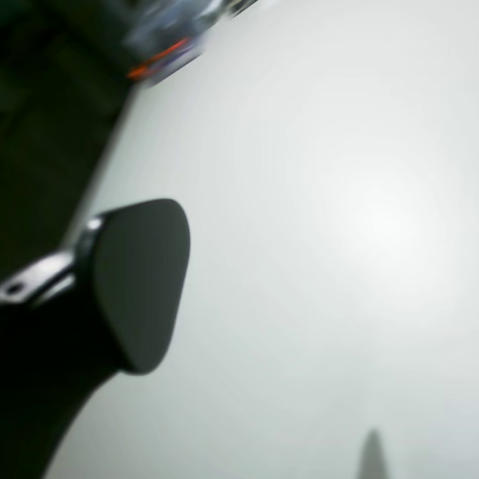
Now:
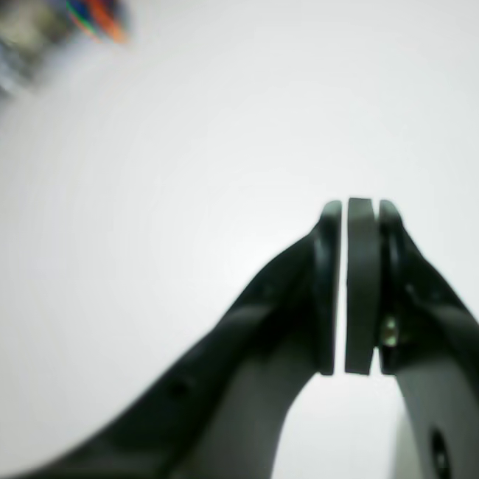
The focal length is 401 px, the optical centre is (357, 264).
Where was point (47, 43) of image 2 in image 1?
out of view
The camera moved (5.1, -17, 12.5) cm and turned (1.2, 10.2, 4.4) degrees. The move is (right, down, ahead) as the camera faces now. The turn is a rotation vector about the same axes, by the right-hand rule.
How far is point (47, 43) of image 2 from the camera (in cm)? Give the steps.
In image 1: out of view, so can't triangulate
Depth by eye ≈ 48.6 cm
